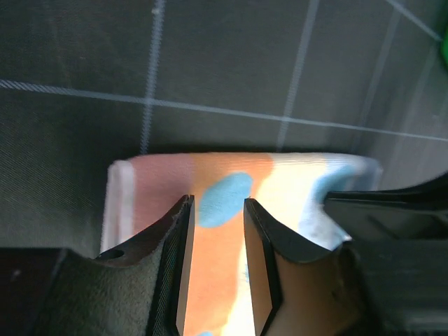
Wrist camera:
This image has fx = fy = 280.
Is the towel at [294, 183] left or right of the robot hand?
right
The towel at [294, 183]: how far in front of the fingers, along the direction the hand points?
around 1.9 inches
